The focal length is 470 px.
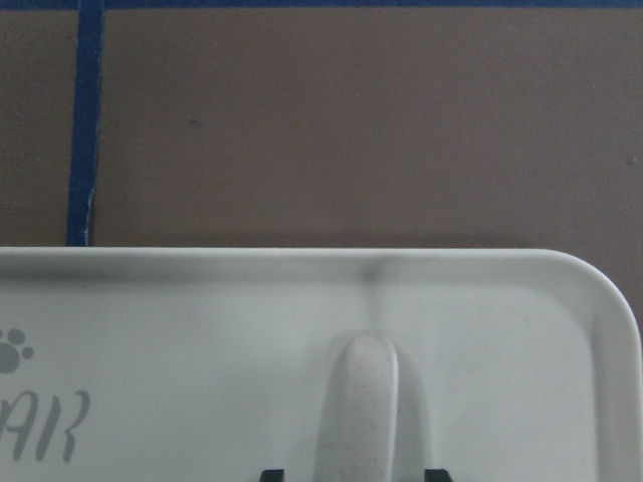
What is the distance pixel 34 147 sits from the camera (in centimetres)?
17.1

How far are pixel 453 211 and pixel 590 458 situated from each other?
97mm

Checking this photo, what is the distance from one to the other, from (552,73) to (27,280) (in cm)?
20.6

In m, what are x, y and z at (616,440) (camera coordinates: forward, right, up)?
(0.158, 0.100, -0.067)

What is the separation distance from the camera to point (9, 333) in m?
0.161

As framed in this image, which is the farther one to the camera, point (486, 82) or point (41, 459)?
point (486, 82)

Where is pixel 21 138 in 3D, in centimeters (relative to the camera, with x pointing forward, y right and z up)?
(17.1, -11.1, 3.9)

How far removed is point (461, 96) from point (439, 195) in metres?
0.039

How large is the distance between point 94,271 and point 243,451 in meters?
0.080

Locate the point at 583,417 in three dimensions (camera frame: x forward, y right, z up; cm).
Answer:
(16.0, 9.0, -6.0)

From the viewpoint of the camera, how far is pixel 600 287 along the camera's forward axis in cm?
15.9

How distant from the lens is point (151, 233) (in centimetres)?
16.9

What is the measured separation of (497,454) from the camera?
15.9cm

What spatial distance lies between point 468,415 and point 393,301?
4.6 cm

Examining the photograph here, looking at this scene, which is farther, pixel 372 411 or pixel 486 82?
pixel 486 82

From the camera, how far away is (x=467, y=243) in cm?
17.1

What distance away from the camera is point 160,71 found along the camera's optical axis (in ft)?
0.576

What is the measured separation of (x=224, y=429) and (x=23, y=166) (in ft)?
0.392

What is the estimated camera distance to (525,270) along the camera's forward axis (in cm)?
16.2

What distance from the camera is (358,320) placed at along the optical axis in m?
0.164
